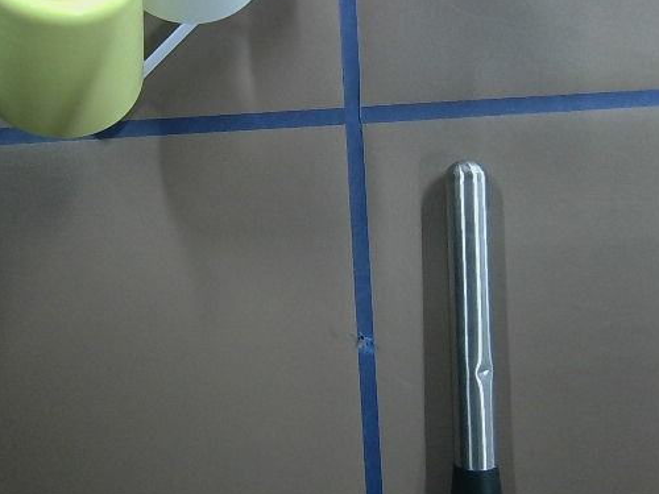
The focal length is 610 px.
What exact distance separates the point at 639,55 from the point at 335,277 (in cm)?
21.7

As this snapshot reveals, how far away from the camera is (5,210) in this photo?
0.353m

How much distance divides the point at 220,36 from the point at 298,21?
46 millimetres

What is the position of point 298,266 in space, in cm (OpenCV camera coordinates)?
(-1.8, 1.2, 35.8)

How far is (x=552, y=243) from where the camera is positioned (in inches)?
14.16

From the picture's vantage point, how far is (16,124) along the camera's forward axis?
0.255m

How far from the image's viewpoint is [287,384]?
36.2 centimetres

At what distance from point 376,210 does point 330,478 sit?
0.161 metres

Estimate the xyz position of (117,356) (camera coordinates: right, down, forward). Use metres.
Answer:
(-0.124, 0.064, 0.359)

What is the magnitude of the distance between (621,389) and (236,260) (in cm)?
23.8

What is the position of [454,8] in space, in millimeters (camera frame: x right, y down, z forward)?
(72, -137, 351)

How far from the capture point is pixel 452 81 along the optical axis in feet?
1.158

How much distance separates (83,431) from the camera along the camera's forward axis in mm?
362

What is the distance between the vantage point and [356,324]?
1.183ft

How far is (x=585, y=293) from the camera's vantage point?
1.187ft

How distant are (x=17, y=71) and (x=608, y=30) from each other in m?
0.311

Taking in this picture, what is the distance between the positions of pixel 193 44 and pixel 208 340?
0.566ft

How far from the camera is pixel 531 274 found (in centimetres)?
36.1
